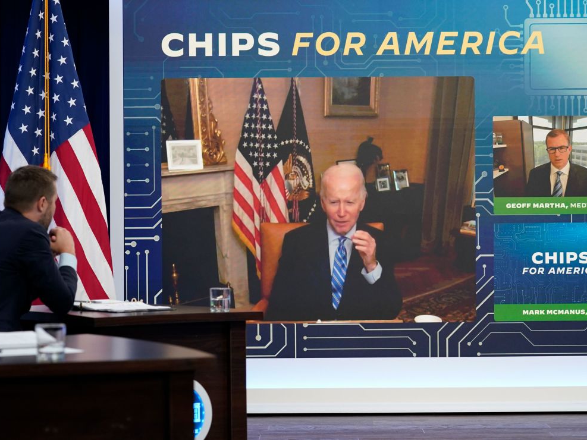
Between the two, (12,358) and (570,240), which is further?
(570,240)

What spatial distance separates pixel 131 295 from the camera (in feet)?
31.8

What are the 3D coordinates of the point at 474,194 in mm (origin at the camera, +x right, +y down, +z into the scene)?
(1131, -158, 9618)

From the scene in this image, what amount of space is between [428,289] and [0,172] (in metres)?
2.77

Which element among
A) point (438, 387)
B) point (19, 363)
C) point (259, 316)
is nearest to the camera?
point (19, 363)

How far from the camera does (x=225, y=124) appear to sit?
9628 mm

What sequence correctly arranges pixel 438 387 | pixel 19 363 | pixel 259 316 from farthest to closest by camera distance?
pixel 438 387 > pixel 259 316 > pixel 19 363

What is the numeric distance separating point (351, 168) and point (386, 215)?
37 centimetres

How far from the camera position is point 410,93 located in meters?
9.64

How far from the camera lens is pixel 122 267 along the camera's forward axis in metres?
9.64

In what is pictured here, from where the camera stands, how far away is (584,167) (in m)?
9.63

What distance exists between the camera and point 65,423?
3.84 metres

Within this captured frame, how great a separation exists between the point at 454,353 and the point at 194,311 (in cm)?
366

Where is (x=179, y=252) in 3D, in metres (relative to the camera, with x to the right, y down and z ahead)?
(-0.72, 0.20, 9.67)

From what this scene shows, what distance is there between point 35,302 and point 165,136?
1607 mm

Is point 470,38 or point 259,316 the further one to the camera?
point 470,38

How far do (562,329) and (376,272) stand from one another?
4.01 ft

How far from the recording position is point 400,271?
9621mm

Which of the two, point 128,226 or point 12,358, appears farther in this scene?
point 128,226

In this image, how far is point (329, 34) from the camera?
381 inches

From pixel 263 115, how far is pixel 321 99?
1.24 ft

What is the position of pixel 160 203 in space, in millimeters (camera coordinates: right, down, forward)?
(-834, -102, 9638)

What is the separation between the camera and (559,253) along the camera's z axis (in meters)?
9.63
